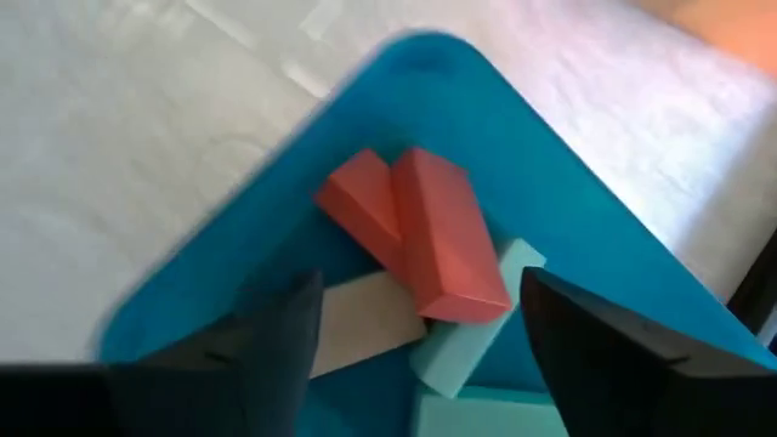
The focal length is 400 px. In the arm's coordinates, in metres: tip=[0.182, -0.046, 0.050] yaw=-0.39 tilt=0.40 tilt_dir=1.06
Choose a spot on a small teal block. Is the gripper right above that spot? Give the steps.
Small teal block: pixel (446, 357)
Going straight down, the gripper lands at: (405, 266)
Offset right in the image ~ 0.010 m
Offset up in the image ~ -0.027 m
Image right, in the arm's axes = (cos(yaw), sin(yaw)) = (cos(-0.39), sin(-0.39)) = (0.925, -0.380)
Image up, in the arm's axes = (-sin(yaw), cos(yaw)) = (0.380, 0.925)
Move = offset right * image right + offset up * image up = 0.010 * (0.925, -0.380) + (-0.027) * (0.380, 0.925) = (-0.001, -0.029) m
New position = tip + move = (0.182, -0.046) + (-0.001, -0.029) = (0.181, -0.075) m
Distance to move = sqrt((-0.001)**2 + (-0.029)**2) = 0.029 m
Lined up (within 0.02 m)? 0.029 >= 0.02, so no
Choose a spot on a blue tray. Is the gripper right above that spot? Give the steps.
Blue tray: pixel (602, 253)
Going straight down, the gripper lands at: (405, 266)
Offset right in the image ~ 0.061 m
Offset up in the image ~ 0.008 m
Image right, in the arm's axes = (cos(yaw), sin(yaw)) = (cos(-0.39), sin(-0.39)) = (0.925, -0.380)
Image up, in the arm's axes = (-sin(yaw), cos(yaw)) = (0.380, 0.925)
Move = offset right * image right + offset up * image up = 0.061 * (0.925, -0.380) + 0.008 * (0.380, 0.925) = (0.059, -0.016) m
New position = tip + move = (0.182, -0.046) + (0.059, -0.016) = (0.241, -0.062) m
Distance to move = sqrt(0.059**2 + (-0.016)**2) = 0.061 m
Lined up (within 0.02 m)? 0.061 >= 0.02, so no
